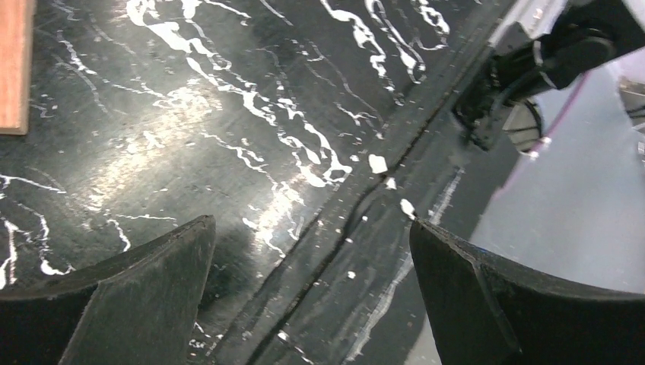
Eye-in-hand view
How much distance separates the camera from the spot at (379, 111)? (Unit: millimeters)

329 mm

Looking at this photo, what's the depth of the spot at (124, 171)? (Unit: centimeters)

22.5 cm

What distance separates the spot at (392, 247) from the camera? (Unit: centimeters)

31.6 cm

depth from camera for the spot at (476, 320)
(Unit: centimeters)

8.8 cm

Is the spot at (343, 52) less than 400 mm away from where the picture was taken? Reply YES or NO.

YES

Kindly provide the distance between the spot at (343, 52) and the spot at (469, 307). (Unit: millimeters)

280 mm

